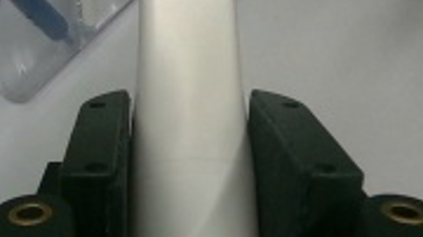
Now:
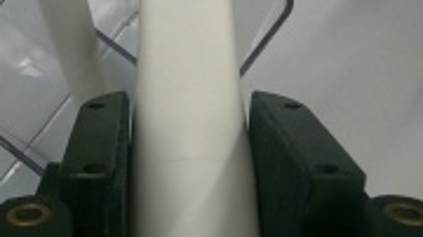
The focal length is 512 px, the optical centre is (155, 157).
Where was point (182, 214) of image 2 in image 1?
moved
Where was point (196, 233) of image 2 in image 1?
moved
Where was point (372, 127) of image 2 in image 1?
out of view
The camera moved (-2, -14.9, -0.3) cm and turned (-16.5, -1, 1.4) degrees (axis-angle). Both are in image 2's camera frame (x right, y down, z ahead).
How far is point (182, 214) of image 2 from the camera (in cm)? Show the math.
Same point in image 1: it moved, so can't triangulate
Depth by eye ≈ 8.2 cm
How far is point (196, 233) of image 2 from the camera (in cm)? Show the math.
Same point in image 1: it moved, so can't triangulate
Depth by eye ≈ 8.2 cm
